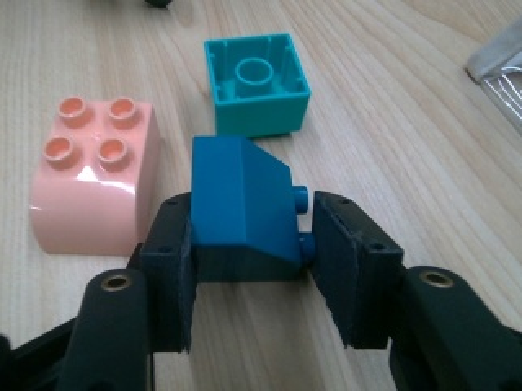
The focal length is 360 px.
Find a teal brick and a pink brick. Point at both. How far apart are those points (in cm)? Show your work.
Teal brick: pixel (256, 83), depth ~ 11.8 cm
Pink brick: pixel (98, 173), depth ~ 10.3 cm
Offset across the image ~ 5.6 cm
Depth offset = 11.8 - 10.3 = 1.5 cm
Distance = sqrt(offset across the image**2 + depth offset**2) = sqrt(5.6**2 + 1.5**2) = 5.8 cm
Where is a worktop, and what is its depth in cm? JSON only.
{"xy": [389, 123], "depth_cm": 13.8}
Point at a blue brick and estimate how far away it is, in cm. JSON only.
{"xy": [240, 206], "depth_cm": 8.0}
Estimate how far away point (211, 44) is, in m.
0.126
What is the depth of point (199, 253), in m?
0.079
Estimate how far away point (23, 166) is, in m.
0.129
